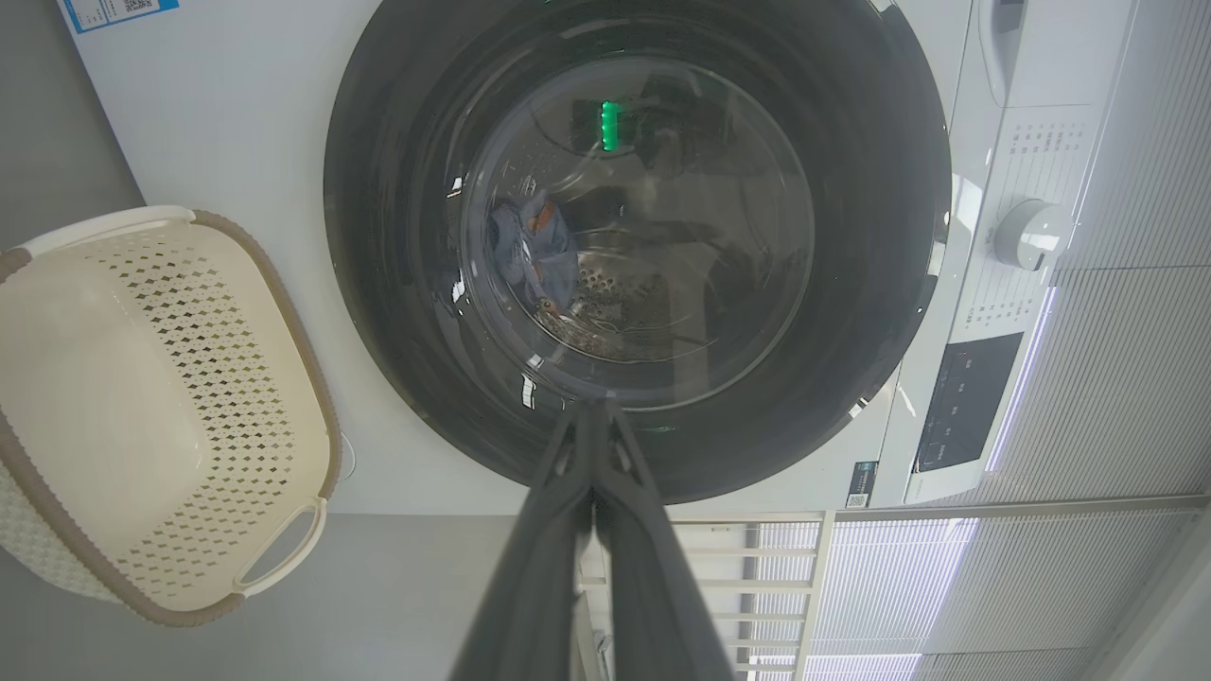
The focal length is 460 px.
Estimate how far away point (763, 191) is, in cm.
37.8
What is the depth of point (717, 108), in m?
0.363
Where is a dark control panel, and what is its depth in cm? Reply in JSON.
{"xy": [956, 402], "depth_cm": 45.7}
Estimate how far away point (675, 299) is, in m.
0.430
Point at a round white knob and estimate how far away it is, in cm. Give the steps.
Location: (1031, 232)
Edge pixels: (999, 225), (1066, 245)
Span in pixels = √((1066 - 999)² + (245 - 225)²) = 70 px
Actual span ≈ 5.9 cm
Distance from the camera = focal length × actual span / span in pixels = 460 × 5.9 / 70 = 38.8 cm
